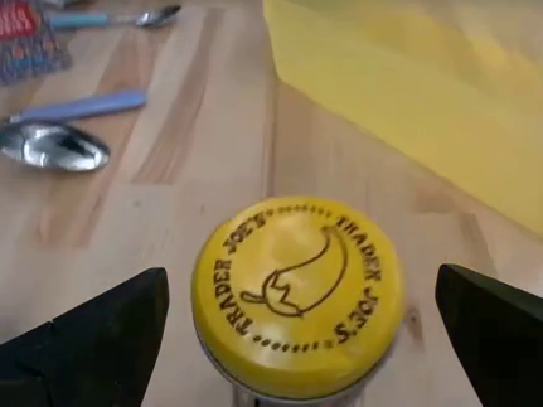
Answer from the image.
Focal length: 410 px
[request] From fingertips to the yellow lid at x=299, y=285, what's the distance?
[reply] 21 mm
